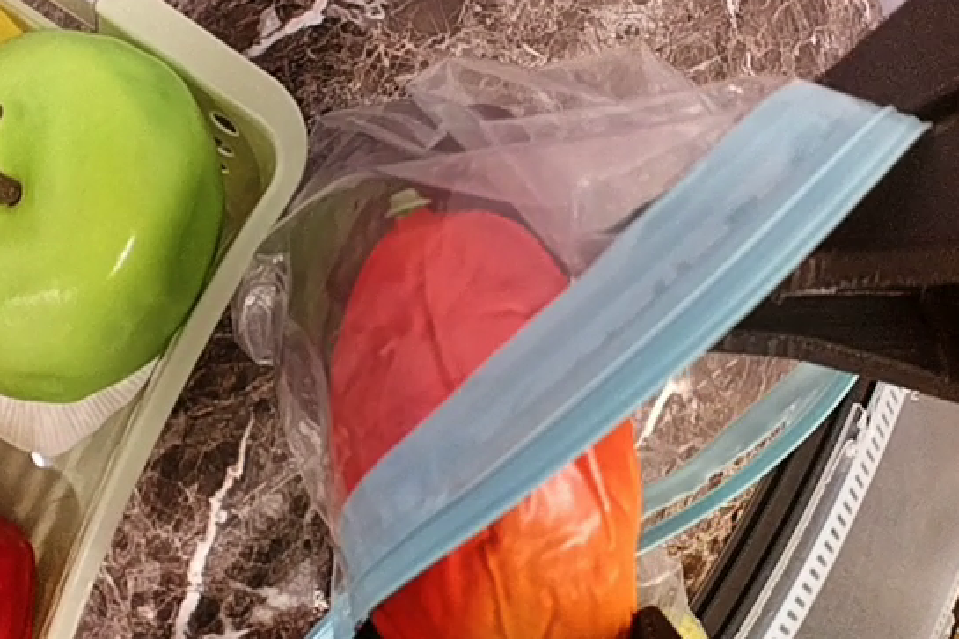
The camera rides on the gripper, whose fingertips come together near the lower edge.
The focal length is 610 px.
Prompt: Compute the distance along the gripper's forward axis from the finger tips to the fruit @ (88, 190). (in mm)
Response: Still 23 millimetres.

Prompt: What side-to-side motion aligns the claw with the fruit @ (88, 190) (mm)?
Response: That's 73 millimetres to the left.

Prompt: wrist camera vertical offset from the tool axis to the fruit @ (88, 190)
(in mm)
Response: Target offset 72 millimetres up.

